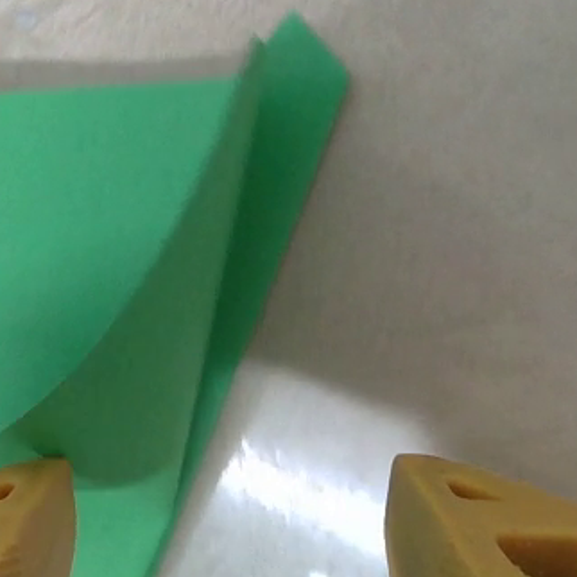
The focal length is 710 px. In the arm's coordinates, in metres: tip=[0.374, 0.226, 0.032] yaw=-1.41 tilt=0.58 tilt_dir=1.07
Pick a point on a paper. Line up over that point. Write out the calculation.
Paper: pixel (72, 221)
Where the gripper would land: (291, 434)
Error right in the picture ≈ -0.042 m
Error up in the picture ≈ 0.032 m
Picture right, in the arm's axes = (cos(yaw), sin(yaw)) = (cos(-1.41), sin(-1.41)) = (0.160, -0.987)
Picture up, in the arm's axes = (-sin(yaw), cos(yaw)) = (0.987, 0.160)
Move = error right · picture right + error up · picture up = -0.042 · (0.160, -0.987) + 0.032 · (0.987, 0.160) = (0.025, 0.047) m
Goal = tip + move = (0.374, 0.226) + (0.025, 0.047) = (0.399, 0.273) m
Length of the move = √(0.025² + 0.047²) = 0.053 m
Lined up before the move (within 0.02 m)? 0.053 ≥ 0.02, so no
